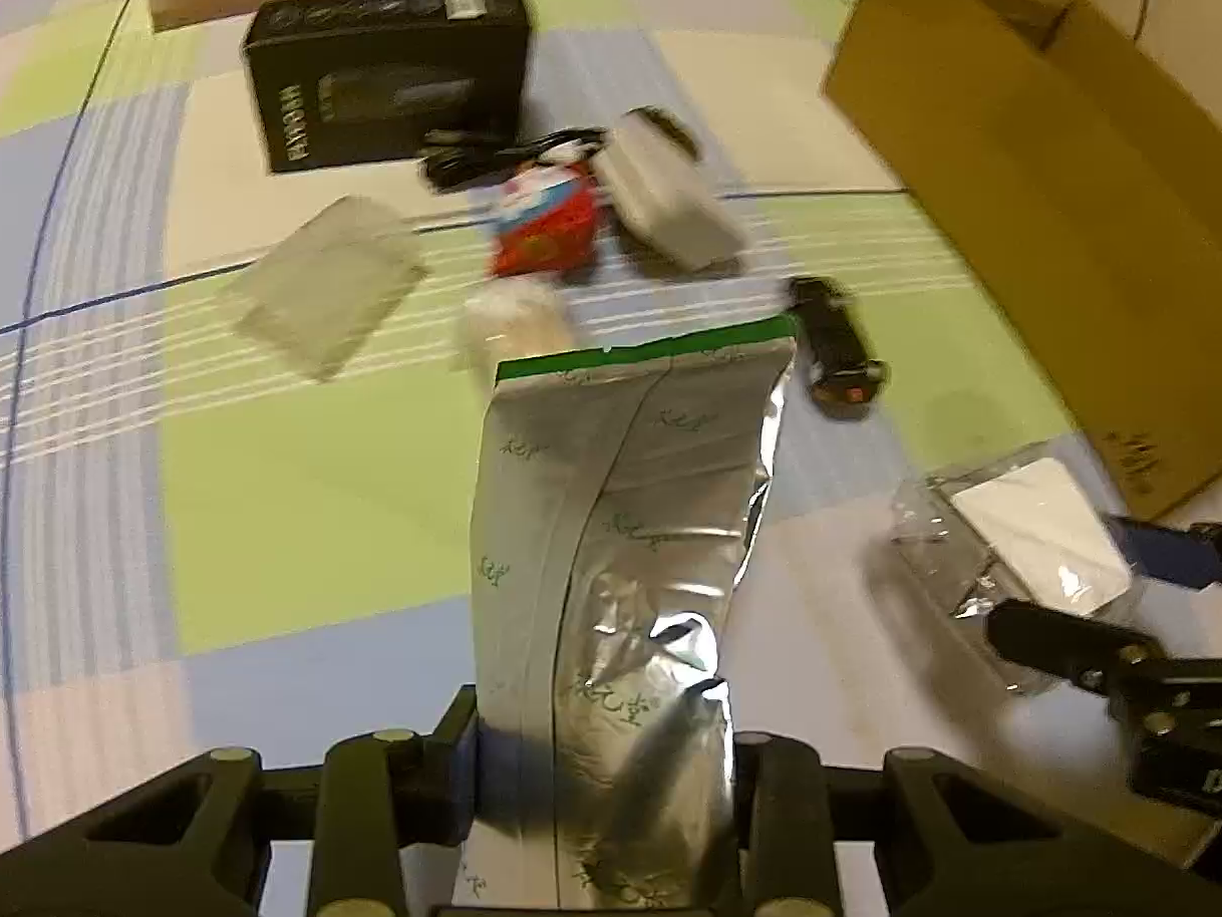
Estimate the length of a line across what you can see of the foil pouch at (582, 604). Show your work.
Physical span ≈ 4.2 cm
Edge pixels: (470, 590), (724, 624)
Span in pixels = sqrt((724 - 470)^2 + (624 - 590)^2) = 256 px
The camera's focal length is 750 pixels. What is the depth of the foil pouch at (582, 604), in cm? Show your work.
Depth = focal length * physical span / span in pixels = 750 * 4.2 / 256 = 12.3 cm
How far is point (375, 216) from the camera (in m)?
0.300
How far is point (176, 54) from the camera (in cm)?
35.1
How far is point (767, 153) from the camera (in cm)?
37.4
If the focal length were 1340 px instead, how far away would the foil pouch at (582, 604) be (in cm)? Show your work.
Depth = focal length * physical span / span in pixels = 1340 * 4.2 / 256 = 22.0 cm
